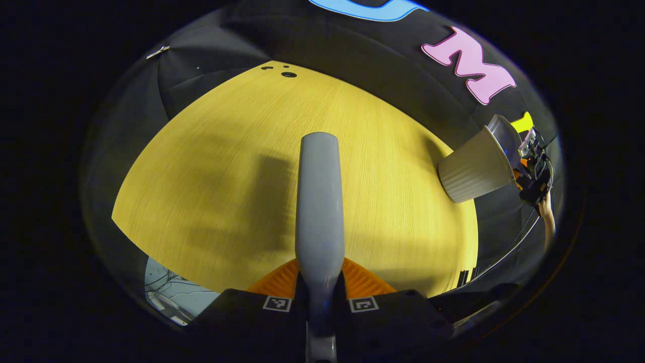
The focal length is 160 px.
is the desktop at [211, 166] closer than 42 cm to the camera
(Y/N)
Answer:
Y.
How far does the small broom at [319, 201] lie from the point of view of this shot (cm)? Reply in plain English.
Answer:
The depth of the small broom at [319, 201] is 11.9 cm.
Which one is deeper in the image, the surface at [426, 108] or the surface at [343, 191]? Reply in plain English.
Answer:
For the surface at [343, 191] versus the surface at [426, 108], the deeper object is the surface at [426, 108].
please estimate depth for the surface at [428, 140]
[cm] Reply in plain English.
Answer:
From where the picture was taken, the surface at [428, 140] is about 56.1 cm away.
